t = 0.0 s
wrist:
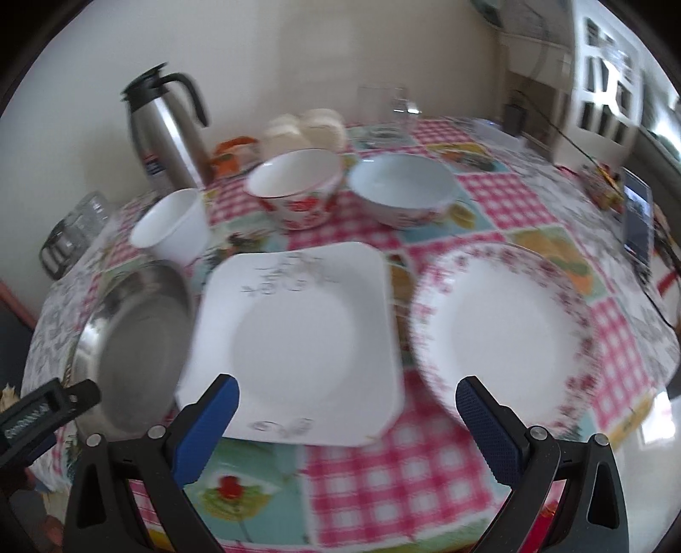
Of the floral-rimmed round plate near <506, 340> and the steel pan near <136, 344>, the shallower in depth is the floral-rimmed round plate.
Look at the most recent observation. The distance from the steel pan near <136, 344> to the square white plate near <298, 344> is twenty centimetres.
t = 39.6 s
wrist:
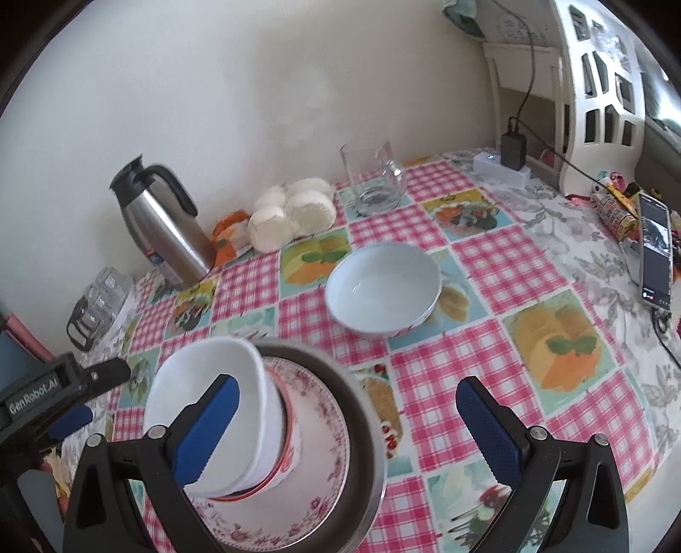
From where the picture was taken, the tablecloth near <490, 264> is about twenty-nine centimetres away.
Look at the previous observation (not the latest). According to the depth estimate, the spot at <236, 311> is twenty-two centimetres from the camera.
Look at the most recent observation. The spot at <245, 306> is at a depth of thirty-six centimetres.
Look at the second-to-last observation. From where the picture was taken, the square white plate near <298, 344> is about twenty centimetres away.
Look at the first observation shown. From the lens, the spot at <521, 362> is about seventeen centimetres away.
